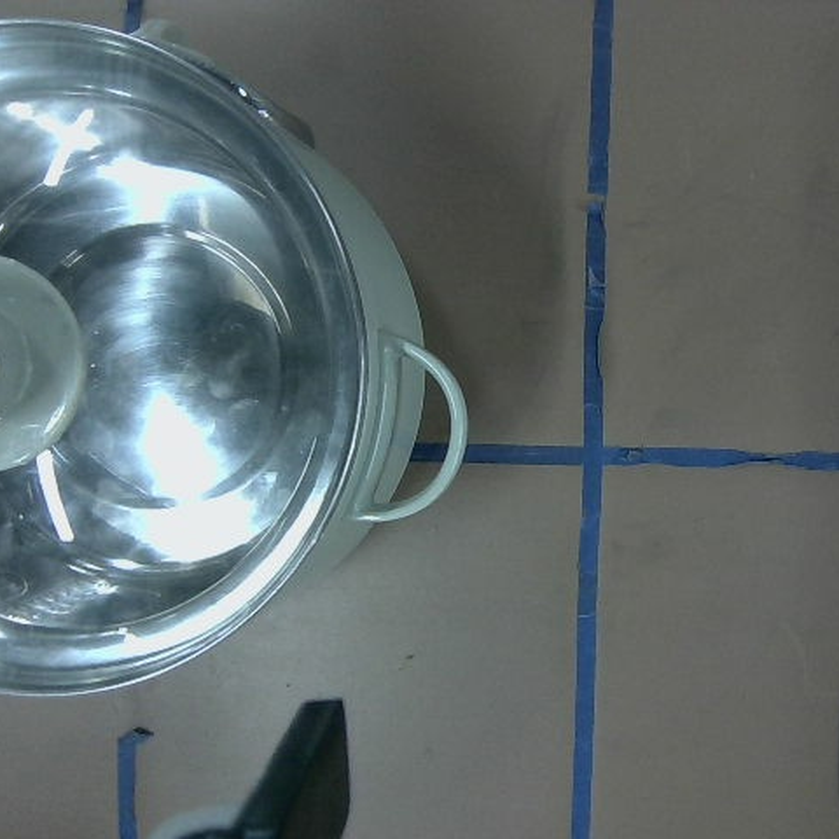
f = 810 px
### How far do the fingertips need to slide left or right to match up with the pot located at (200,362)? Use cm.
Roughly 16.1cm left.

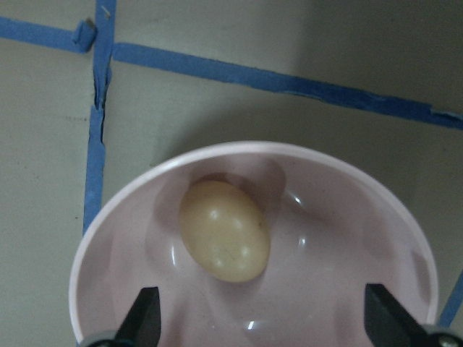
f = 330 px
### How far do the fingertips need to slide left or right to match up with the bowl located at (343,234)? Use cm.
Roughly 4.6cm right.

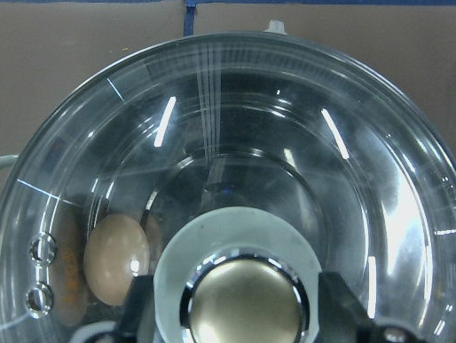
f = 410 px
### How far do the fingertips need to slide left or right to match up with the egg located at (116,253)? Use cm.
Roughly 6.1cm left.

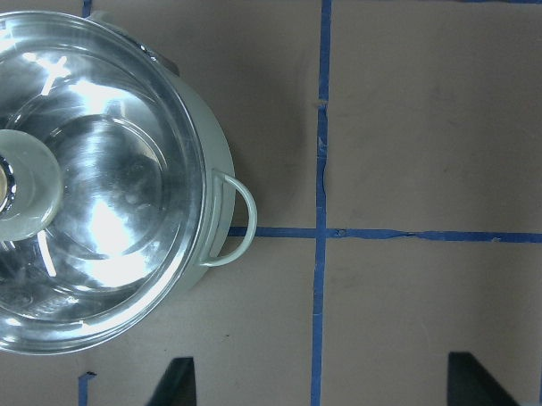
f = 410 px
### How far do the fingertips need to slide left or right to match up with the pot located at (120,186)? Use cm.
Roughly 16.1cm left.

